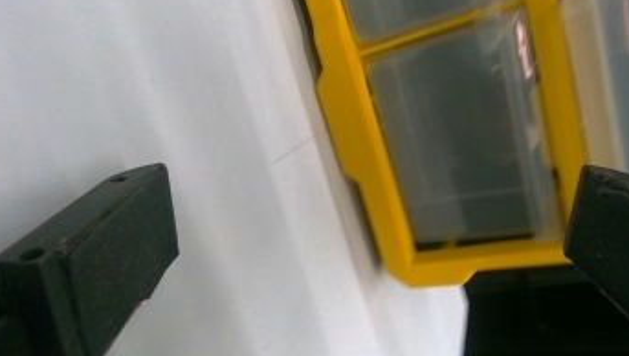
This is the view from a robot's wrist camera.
Estimate the camera's range to the organizer at (444, 112).
Options: 7.9 inches | 14.0 inches
=> 7.9 inches
Relative to the camera, is the spot at (547, 94) nearer than the spot at (235, 259)?
Options: No | Yes
=> No
How far away from the viewer does the spot at (288, 180) sit?
Options: 7.0 inches | 18.2 inches | 11.3 inches | 4.3 inches
=> 7.0 inches
From the camera, how far is the spot at (242, 298)?
Options: 10.9 inches | 2.8 inches | 5.5 inches
=> 5.5 inches
What is the distance between the camera and the spot at (312, 281)?
Options: 7.1 inches | 4.7 inches
=> 7.1 inches
Guess how far the spot at (74, 77) is from the lens.
Options: 1.0 inches | 1.9 inches | 3.9 inches
=> 3.9 inches
Estimate the real-world distance between the organizer at (444, 112) and the spot at (74, 77).
Options: 3.2 inches | 2.2 inches | 4.5 inches | 6.4 inches
=> 6.4 inches
Give the depth of the spot at (563, 32) relative to the camera.
Options: 14.1 inches | 6.5 inches
=> 6.5 inches
